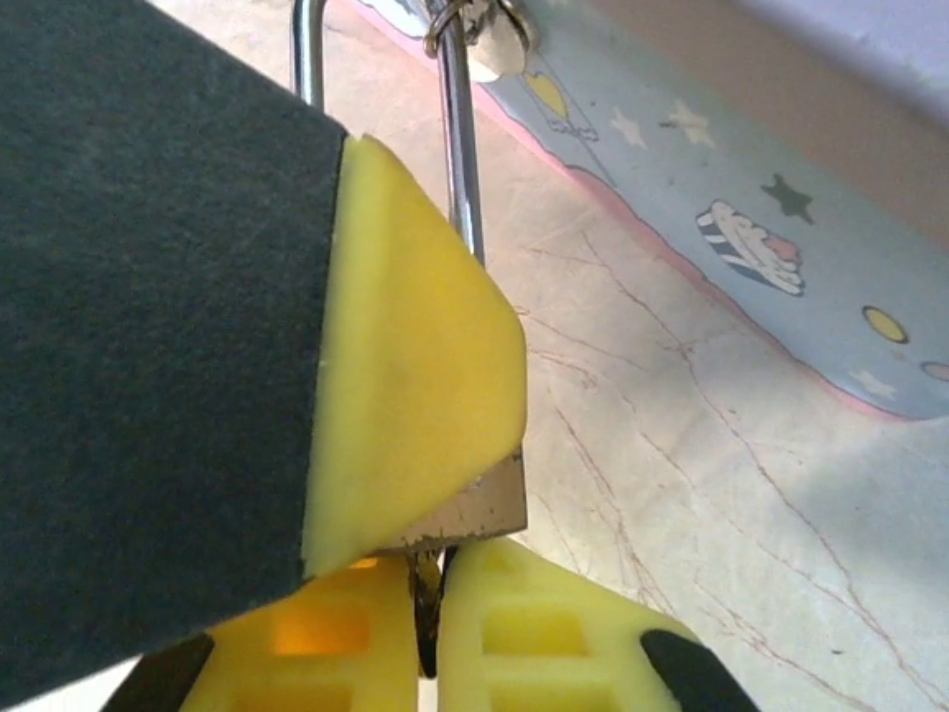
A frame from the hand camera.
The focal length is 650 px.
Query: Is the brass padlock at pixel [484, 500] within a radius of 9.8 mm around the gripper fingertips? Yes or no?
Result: no
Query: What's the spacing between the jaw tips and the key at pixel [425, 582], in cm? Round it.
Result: 2
